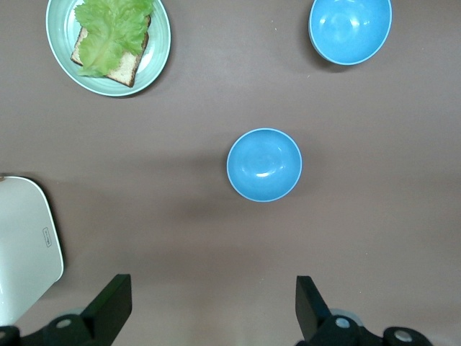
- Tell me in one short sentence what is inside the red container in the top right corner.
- The container in the top right corner is blue, not red, and it looks empty.
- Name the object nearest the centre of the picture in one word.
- Bowl
- What's the move from fingertips to the blue bowl at pixel (263,165), per gripper axis? Use cm.
- right by 6.9 cm, then up by 5.0 cm, then forward by 37.8 cm
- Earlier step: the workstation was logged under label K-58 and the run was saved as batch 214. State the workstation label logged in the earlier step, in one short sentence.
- The workstation label was K-58.
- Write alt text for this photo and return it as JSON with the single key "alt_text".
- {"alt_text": "Overhead view of a grey-brown surface with two round blue dishes, a pale green plate holding bread topped with lettuce, a white object at the left edge and black gripper fingers at the bottom."}
